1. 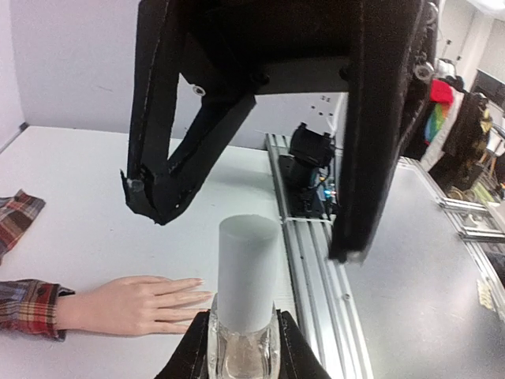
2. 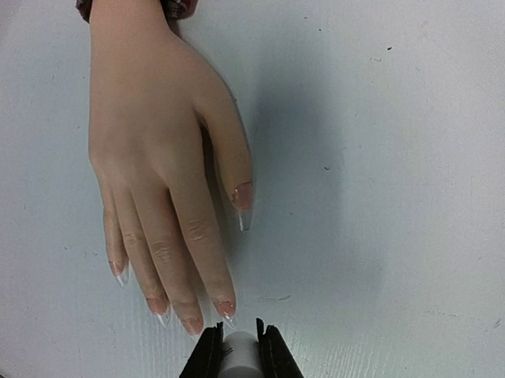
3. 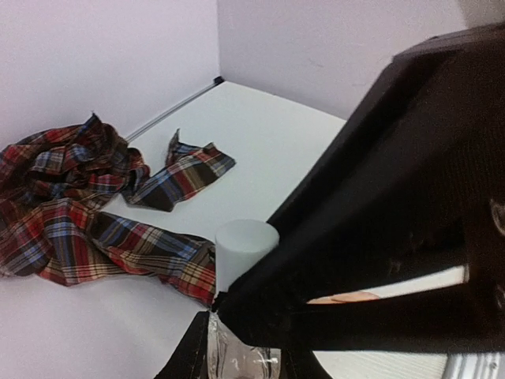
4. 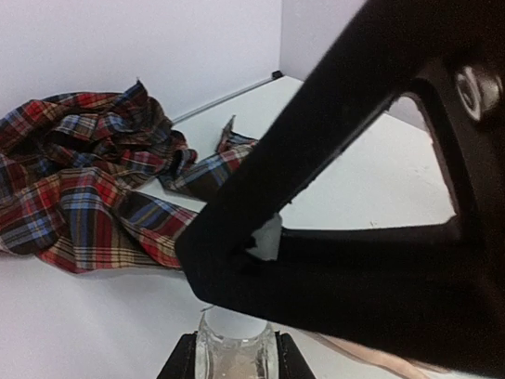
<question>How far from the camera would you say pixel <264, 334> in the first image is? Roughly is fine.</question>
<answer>7cm.</answer>
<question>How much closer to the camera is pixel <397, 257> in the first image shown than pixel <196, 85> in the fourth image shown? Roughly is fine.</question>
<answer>17cm.</answer>
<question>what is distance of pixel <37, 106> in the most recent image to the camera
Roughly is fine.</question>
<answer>37cm.</answer>
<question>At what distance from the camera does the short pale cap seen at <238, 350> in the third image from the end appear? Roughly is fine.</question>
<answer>8cm.</answer>
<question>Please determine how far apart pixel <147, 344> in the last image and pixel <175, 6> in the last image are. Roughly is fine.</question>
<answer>54cm.</answer>
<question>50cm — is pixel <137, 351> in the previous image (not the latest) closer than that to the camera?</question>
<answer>Yes.</answer>
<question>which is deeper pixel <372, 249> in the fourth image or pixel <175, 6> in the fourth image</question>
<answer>Pixel <175, 6> in the fourth image.</answer>
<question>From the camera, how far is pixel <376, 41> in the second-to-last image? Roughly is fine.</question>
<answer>48cm.</answer>
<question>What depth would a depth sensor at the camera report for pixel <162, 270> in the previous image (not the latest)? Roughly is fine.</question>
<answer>30cm.</answer>
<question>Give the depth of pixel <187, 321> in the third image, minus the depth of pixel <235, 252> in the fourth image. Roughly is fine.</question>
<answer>25cm.</answer>
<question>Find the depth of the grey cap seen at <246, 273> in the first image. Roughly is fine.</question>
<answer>7cm.</answer>
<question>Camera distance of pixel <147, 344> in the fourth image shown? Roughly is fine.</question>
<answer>27cm.</answer>
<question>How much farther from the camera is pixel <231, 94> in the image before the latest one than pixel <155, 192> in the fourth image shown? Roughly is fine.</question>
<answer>27cm.</answer>
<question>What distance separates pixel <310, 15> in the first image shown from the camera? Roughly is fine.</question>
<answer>8cm.</answer>
